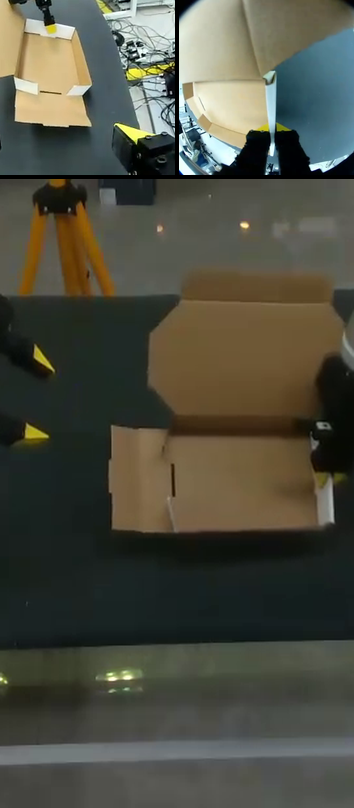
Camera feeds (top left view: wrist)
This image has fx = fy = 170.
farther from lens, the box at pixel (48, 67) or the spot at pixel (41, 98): The box at pixel (48, 67).
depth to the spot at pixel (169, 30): 155.4 centimeters.
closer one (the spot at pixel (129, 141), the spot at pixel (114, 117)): The spot at pixel (129, 141).
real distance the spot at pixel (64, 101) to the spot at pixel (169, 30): 166.4 centimeters.
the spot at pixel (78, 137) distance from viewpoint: 34.7 centimeters.
